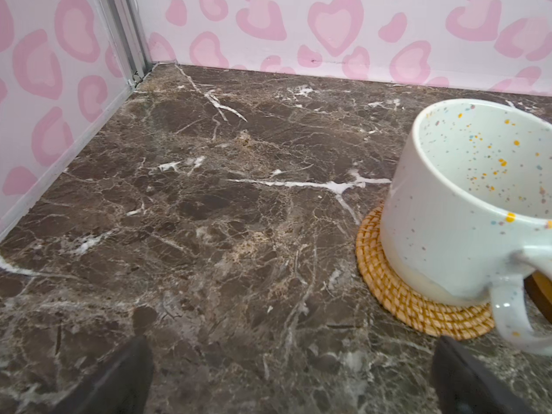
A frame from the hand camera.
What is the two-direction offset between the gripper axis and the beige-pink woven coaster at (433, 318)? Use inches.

right 3.7 inches, then down 2.8 inches

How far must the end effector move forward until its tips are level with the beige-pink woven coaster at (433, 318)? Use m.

about 0.071 meters

